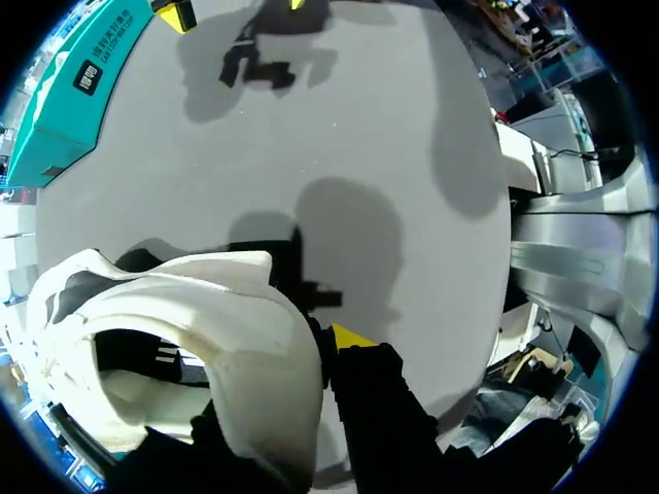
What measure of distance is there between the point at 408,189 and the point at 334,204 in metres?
0.081

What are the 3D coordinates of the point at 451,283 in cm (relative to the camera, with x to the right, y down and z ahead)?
(15.6, 4.6, 22.5)

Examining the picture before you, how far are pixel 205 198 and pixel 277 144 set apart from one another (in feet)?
0.298

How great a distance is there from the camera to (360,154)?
20.4cm

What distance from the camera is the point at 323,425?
0.761ft

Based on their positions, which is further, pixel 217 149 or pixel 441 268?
pixel 441 268

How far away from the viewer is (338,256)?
21.2cm

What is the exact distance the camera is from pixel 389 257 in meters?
0.216

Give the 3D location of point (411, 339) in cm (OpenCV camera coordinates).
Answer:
(10.8, 11.2, 22.7)

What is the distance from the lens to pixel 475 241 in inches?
8.76

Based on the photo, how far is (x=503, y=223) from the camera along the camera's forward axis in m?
0.224

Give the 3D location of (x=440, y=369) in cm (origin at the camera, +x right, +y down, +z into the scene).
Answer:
(16.8, 17.6, 23.7)

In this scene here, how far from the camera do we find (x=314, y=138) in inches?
7.85

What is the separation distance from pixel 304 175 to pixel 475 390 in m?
0.444

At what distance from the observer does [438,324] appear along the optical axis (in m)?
0.228

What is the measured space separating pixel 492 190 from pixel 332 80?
246 millimetres

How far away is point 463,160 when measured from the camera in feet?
0.696

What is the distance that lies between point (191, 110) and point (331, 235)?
0.719ft

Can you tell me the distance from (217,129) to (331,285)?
0.671 feet
